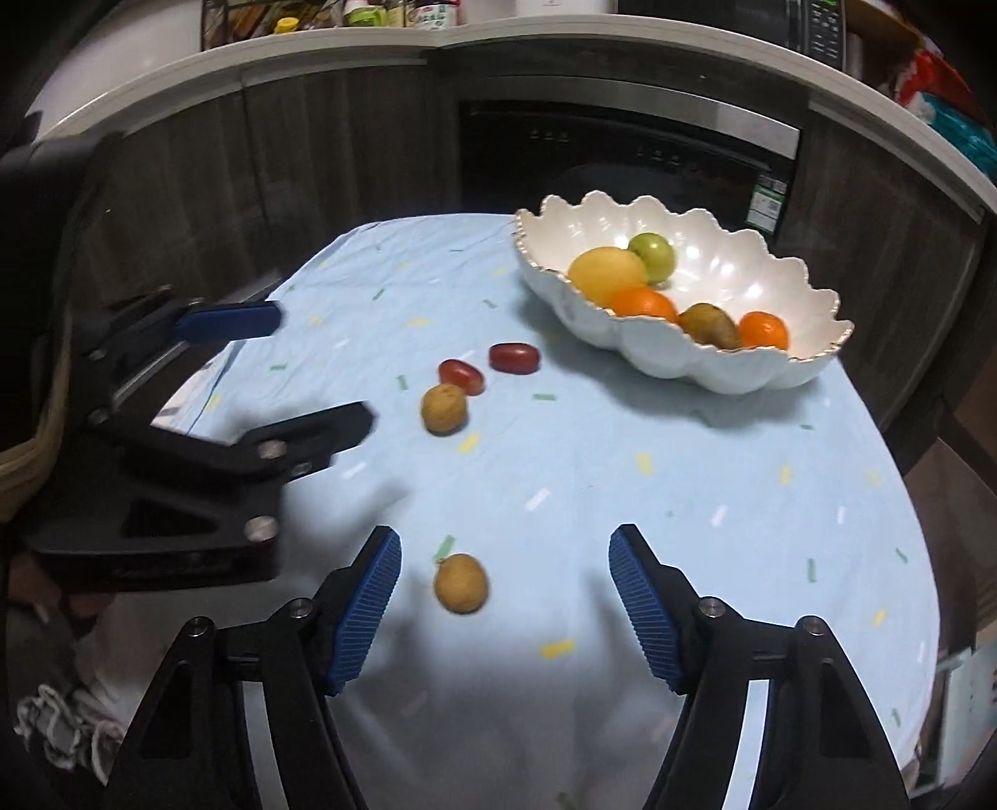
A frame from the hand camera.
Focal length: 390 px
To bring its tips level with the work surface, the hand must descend 4 centimeters.
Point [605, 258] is 6 centimeters above the work surface.
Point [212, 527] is 9 centimeters above the work surface.
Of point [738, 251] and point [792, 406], point [792, 406] is lower.
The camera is 16 centimeters above the work surface.
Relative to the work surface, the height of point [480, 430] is 0 centimeters.
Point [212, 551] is 8 centimeters above the work surface.
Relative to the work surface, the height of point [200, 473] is 9 centimeters.
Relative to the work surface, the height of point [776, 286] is 4 centimeters.
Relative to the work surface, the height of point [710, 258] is 3 centimeters.
